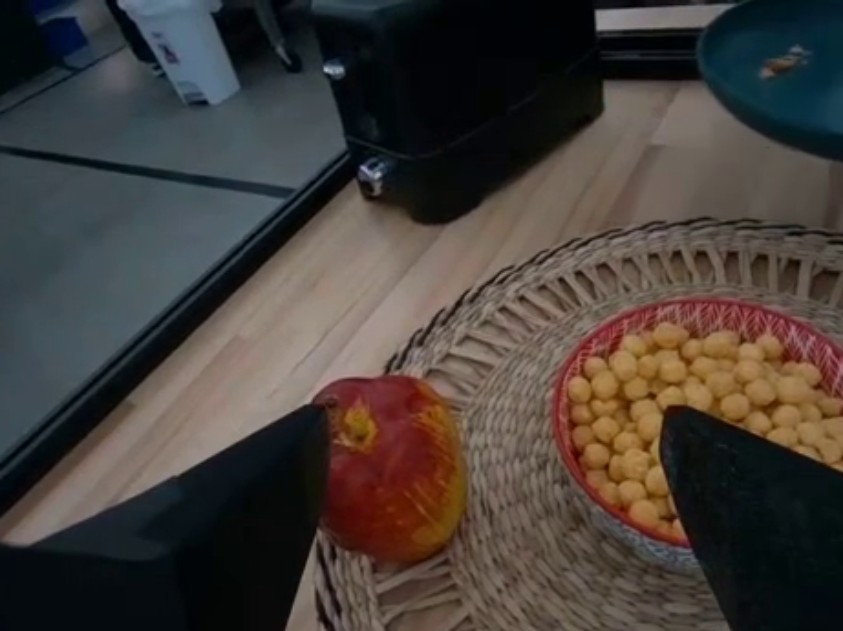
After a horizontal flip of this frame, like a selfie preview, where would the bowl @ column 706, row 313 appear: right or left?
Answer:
left
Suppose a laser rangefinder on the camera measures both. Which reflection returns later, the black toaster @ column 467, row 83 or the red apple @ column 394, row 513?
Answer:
the black toaster
